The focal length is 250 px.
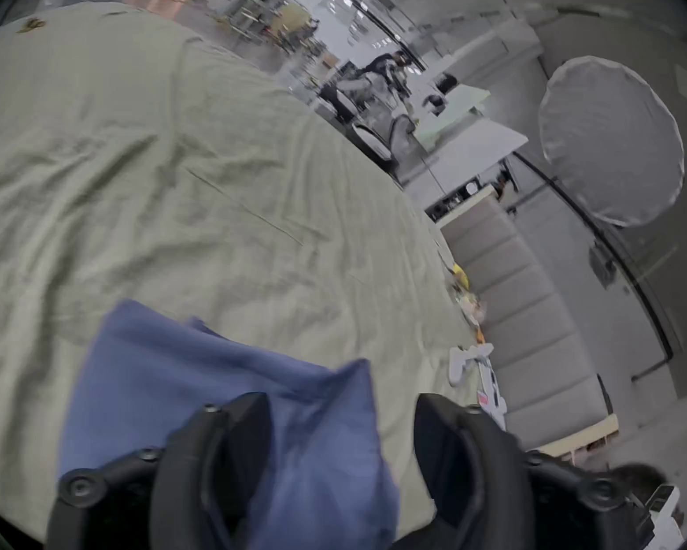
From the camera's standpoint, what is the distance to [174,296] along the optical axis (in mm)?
173

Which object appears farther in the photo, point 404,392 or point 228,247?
point 404,392

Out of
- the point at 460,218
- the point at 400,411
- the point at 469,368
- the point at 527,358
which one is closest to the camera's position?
the point at 400,411

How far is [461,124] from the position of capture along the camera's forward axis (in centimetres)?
330.2

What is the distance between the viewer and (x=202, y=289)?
0.197m

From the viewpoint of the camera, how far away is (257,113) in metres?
0.465

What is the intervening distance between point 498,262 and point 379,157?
2145 millimetres

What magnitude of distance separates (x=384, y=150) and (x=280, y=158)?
2644mm

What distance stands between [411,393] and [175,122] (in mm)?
537

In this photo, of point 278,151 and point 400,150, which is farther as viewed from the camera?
point 400,150

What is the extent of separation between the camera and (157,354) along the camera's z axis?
0.135 m

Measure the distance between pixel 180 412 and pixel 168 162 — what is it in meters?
0.260

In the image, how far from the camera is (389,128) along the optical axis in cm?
281.8

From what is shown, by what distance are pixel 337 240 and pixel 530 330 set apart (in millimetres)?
776

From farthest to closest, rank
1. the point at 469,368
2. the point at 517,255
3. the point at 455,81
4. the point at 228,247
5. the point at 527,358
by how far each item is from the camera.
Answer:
the point at 455,81, the point at 517,255, the point at 527,358, the point at 469,368, the point at 228,247

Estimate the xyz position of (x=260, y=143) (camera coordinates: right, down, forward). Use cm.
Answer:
(-14.9, -23.8, 39.9)

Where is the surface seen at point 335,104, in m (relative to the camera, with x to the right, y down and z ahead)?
(-0.120, -2.533, 3.178)

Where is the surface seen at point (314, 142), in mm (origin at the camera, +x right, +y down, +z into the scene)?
(-78, -355, 612)

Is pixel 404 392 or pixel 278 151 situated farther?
pixel 278 151

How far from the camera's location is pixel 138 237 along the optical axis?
0.167m

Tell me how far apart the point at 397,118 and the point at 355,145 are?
0.595m

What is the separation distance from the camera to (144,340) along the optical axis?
13.1 cm

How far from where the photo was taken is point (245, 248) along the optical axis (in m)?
0.261
